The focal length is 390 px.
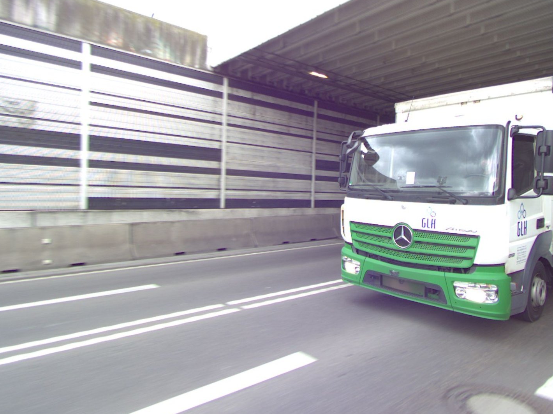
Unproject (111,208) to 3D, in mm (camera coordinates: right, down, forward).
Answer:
(-4296, 43, 10120)

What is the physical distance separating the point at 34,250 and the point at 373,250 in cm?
669

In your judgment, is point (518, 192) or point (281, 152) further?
point (281, 152)

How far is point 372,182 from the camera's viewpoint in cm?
536

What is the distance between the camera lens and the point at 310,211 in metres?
14.6

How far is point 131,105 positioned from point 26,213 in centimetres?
359

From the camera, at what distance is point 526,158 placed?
4983mm

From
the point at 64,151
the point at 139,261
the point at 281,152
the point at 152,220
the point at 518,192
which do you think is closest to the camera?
the point at 518,192

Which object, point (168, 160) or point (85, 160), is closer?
point (85, 160)

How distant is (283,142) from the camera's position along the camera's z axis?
44.9 ft

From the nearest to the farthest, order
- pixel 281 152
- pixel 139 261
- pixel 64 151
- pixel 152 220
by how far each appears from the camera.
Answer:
pixel 139 261 → pixel 64 151 → pixel 152 220 → pixel 281 152

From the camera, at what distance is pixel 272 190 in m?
13.5

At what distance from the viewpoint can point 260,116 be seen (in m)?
13.0

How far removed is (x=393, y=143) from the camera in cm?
622

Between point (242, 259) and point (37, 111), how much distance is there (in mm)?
5771

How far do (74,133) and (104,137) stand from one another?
2.34ft

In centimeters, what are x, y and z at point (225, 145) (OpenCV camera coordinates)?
(-161, -187, 1216)

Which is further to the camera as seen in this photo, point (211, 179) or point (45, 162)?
point (211, 179)

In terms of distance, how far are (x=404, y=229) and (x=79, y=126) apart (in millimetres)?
8213

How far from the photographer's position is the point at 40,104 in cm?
894

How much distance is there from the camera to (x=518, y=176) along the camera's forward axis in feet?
16.3

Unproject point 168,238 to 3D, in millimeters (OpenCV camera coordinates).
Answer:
(-2692, 759, 9646)

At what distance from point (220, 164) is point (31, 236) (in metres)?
5.63
